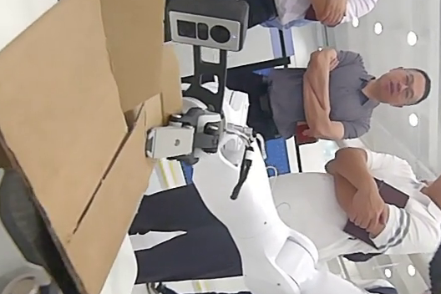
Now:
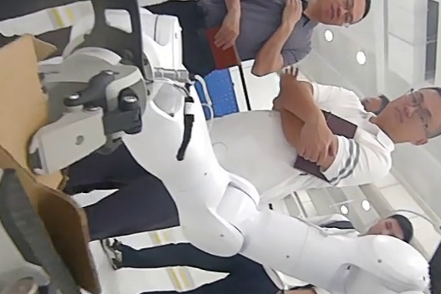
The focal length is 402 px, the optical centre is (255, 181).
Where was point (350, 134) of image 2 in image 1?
[401, 204]
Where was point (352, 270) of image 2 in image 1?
out of view
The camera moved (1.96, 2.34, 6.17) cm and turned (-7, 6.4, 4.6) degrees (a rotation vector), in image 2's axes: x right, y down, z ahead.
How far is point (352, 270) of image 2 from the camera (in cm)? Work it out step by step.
Same point in image 1: out of view, so can't triangulate
Depth ≈ 61.9 cm
